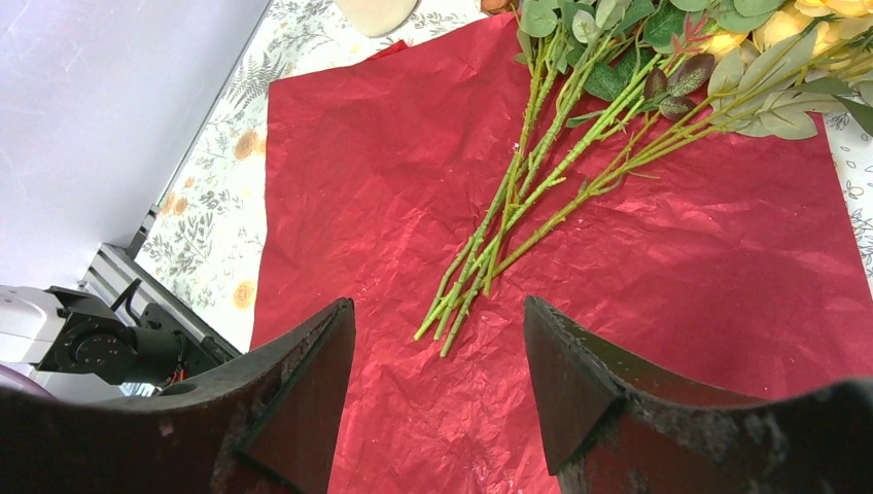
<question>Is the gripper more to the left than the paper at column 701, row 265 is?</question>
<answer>yes</answer>
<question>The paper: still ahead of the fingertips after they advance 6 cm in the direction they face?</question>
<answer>yes</answer>
